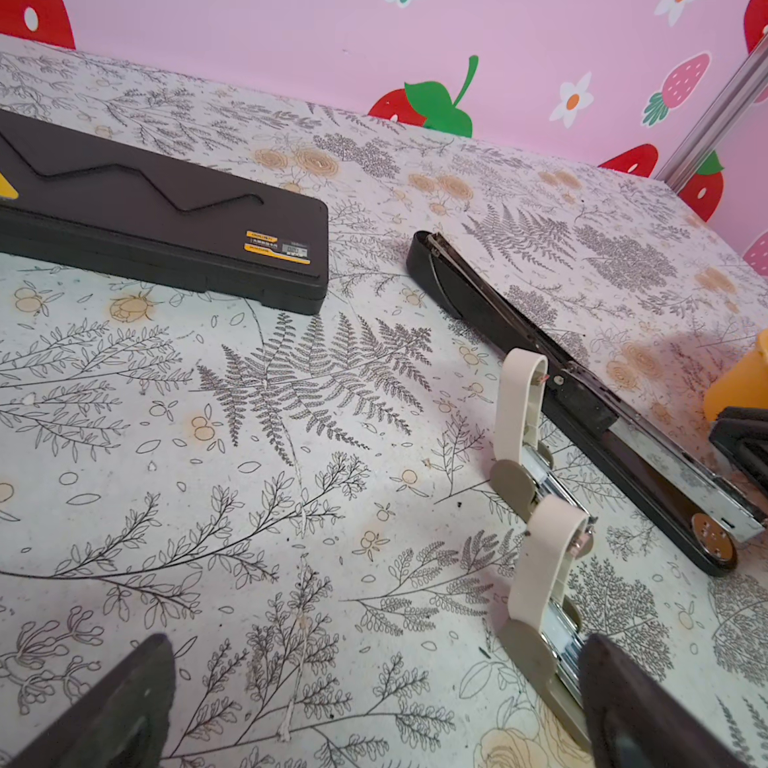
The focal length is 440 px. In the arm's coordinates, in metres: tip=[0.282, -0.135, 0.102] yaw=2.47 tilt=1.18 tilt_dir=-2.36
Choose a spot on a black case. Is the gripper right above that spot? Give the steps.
Black case: pixel (118, 209)
Where the gripper would land: (302, 720)
Gap right in the picture ≈ -0.131 m
Gap up in the picture ≈ 0.215 m
Picture right, in the arm's axes = (cos(yaw), sin(yaw)) = (cos(2.47), sin(2.47)) = (-0.783, 0.622)
Picture up, in the arm's axes = (-sin(yaw), cos(yaw)) = (-0.622, -0.783)
Move = gap right × picture right + gap up × picture up = -0.131 × (-0.783, 0.622) + 0.215 × (-0.622, -0.783) = (-0.031, -0.250) m
New position = tip + move = (0.282, -0.135) + (-0.031, -0.250) = (0.251, -0.385) m
Length of the move = √((-0.031)² + (-0.250)²) = 0.252 m
Lined up (within 0.02 m)? 0.252 ≥ 0.02, so no
